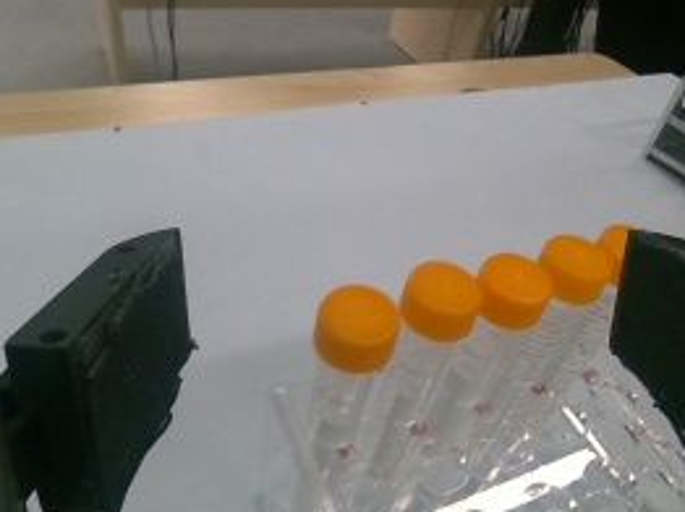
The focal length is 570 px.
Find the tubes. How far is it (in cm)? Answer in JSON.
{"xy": [469, 296], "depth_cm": 15.0}
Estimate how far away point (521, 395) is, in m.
0.19
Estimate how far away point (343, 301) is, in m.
0.14
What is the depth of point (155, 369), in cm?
8.2
